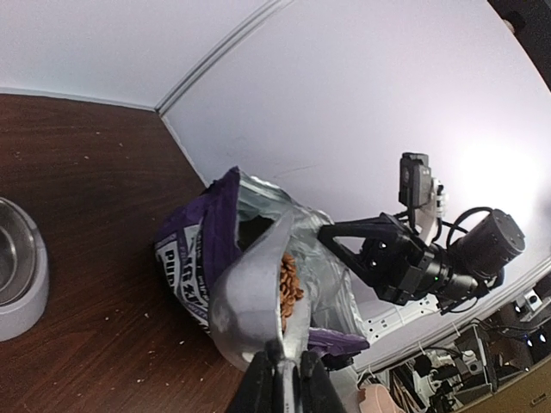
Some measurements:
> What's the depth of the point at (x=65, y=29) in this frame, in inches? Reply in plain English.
The distance between the lens and the point at (x=65, y=29) is 13.2 inches.
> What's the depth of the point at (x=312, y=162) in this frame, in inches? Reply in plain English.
The distance between the lens and the point at (x=312, y=162) is 28.6 inches.
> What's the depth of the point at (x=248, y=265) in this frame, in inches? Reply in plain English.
The distance between the lens and the point at (x=248, y=265) is 4.3 inches.
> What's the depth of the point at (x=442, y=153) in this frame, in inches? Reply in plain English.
The distance between the lens and the point at (x=442, y=153) is 25.2 inches.
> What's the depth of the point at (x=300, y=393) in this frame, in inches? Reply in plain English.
The distance between the lens and the point at (x=300, y=393) is 3.0 inches.
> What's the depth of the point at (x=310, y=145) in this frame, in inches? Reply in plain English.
The distance between the lens and the point at (x=310, y=145) is 28.4 inches.
